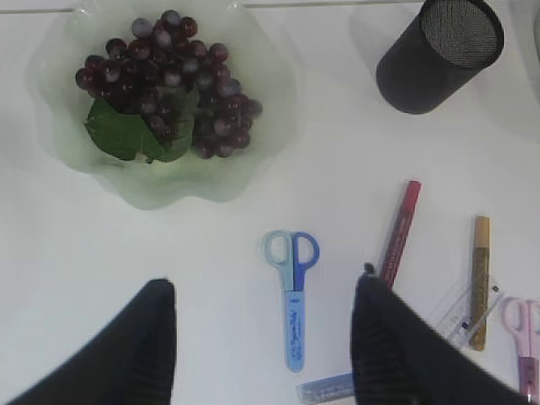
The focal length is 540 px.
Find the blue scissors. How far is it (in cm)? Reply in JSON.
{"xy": [292, 271], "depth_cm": 49.6}
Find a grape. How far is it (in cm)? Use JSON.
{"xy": [141, 26], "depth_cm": 47.0}
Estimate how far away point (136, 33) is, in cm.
47.3
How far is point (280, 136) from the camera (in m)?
0.489
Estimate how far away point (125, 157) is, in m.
0.482
